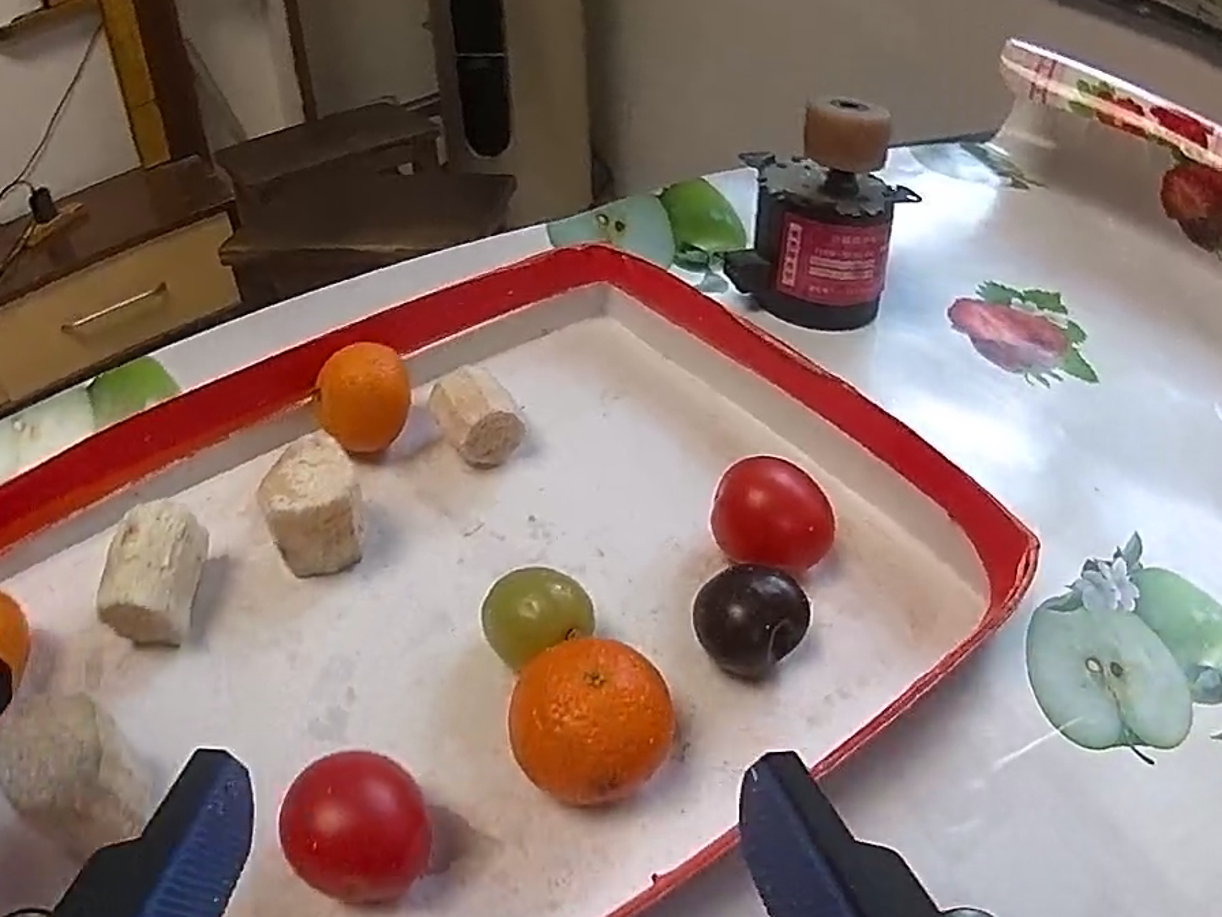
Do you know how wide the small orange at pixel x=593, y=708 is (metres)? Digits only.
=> 0.035
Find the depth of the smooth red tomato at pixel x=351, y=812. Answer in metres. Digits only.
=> 0.160
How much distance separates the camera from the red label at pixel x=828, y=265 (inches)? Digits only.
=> 11.7
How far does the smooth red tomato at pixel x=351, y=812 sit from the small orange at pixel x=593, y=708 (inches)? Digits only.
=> 2.1
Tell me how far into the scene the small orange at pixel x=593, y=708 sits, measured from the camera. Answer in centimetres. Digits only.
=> 16.9
